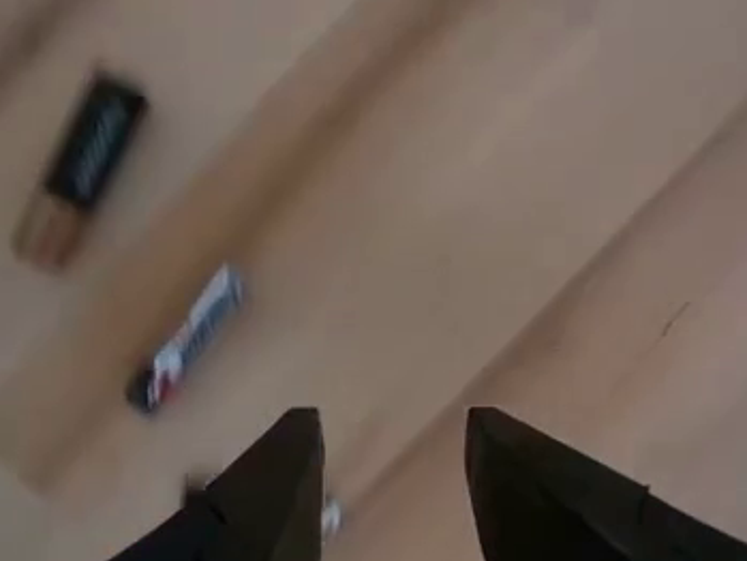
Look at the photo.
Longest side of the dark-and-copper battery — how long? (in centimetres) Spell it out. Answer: five centimetres
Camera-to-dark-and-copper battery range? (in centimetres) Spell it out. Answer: sixteen centimetres
